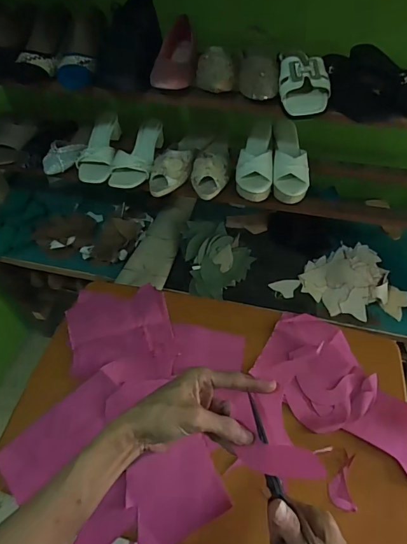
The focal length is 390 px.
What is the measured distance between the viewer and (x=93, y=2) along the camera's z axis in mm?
860

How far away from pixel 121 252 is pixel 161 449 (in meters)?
0.780

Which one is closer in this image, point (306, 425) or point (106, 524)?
point (106, 524)

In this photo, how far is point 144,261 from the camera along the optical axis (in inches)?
41.24

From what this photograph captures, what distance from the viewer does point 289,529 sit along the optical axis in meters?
0.339

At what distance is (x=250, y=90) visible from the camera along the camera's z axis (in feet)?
2.305

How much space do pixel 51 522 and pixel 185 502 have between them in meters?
0.381

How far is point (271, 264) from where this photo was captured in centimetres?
114.5

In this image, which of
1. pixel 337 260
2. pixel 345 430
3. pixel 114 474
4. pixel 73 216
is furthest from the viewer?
pixel 73 216

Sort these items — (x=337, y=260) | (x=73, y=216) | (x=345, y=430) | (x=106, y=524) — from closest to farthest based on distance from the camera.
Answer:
(x=106, y=524)
(x=345, y=430)
(x=337, y=260)
(x=73, y=216)

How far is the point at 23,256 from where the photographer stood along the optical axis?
3.903ft

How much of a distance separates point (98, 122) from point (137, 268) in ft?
1.296

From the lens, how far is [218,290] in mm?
1028

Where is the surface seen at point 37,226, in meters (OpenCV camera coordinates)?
(-0.501, -0.137, 1.175)

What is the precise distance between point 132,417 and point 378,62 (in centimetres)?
78.8

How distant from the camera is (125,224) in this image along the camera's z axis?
3.624ft

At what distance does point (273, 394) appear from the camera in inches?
17.01

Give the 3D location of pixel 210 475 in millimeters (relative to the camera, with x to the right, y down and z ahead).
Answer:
(12, 362, 697)

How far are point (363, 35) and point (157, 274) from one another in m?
0.754

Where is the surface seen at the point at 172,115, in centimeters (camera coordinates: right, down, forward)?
(-9.2, -46.4, 115.8)

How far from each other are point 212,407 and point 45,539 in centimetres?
20.1

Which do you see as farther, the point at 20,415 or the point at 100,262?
the point at 100,262
